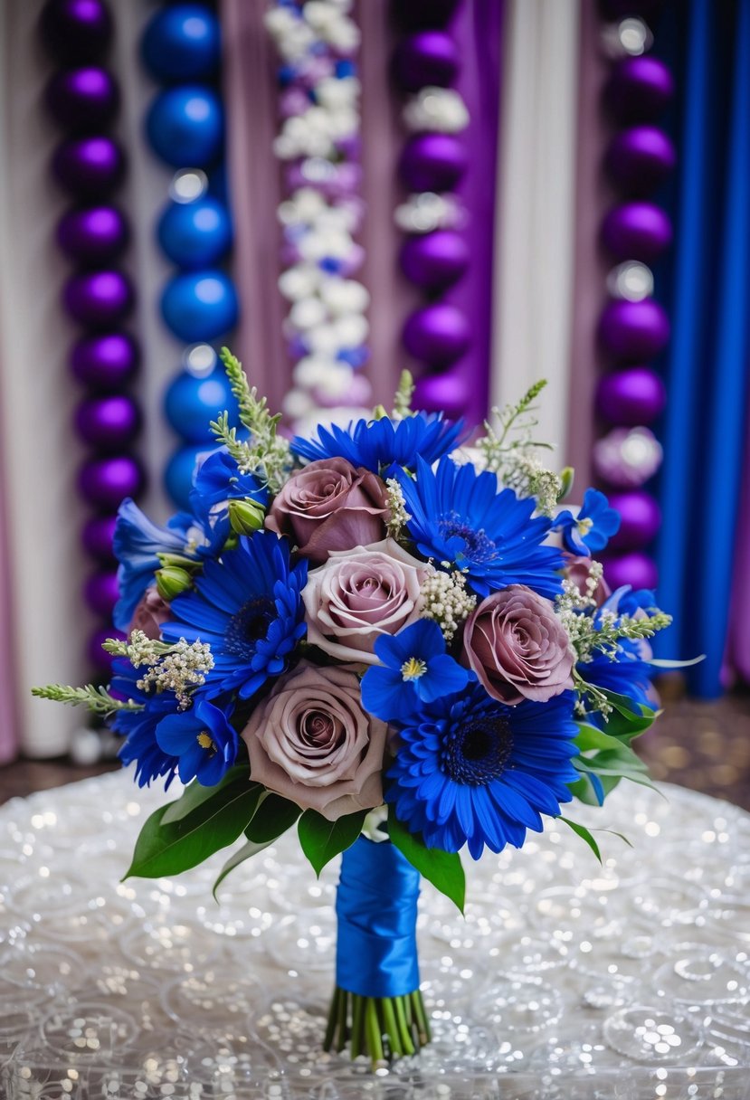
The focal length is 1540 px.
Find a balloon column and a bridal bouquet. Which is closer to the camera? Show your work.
Balloon column: pixel (633, 298), depth ≈ 200.9 cm
Bridal bouquet: pixel (372, 668), depth ≈ 86.2 cm
Compare the depths: 86.2 < 200.9
Closer: bridal bouquet
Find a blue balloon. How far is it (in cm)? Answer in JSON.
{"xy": [186, 126], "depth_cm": 188.5}
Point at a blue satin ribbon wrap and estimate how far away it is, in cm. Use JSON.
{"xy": [376, 921], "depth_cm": 94.5}
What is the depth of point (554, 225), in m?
2.038
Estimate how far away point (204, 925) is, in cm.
105.1
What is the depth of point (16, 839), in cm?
112.7
